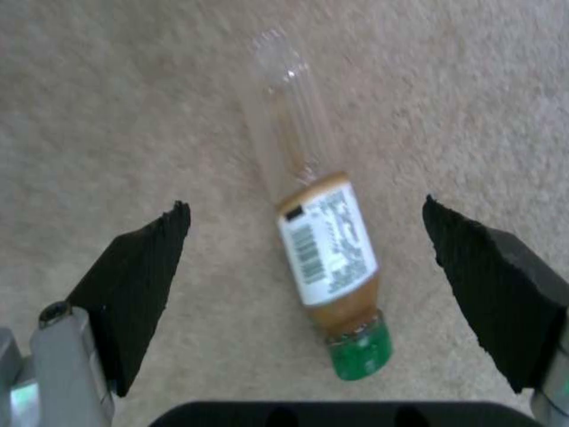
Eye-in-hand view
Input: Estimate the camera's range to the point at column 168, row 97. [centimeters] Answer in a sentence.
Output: From where the picture was taken, the point at column 168, row 97 is about 20.0 centimeters away.
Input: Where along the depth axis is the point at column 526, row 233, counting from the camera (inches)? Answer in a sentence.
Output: From the viewpoint of this photo, the point at column 526, row 233 is 7.9 inches away.
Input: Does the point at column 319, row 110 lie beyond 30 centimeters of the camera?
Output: No
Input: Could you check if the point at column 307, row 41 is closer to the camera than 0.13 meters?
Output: No
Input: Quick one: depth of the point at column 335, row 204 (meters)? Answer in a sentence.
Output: In camera coordinates, the point at column 335, row 204 has a depth of 0.163 meters.
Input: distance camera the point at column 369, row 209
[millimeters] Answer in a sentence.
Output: Looking through the camera, the point at column 369, row 209 is about 199 millimeters away.
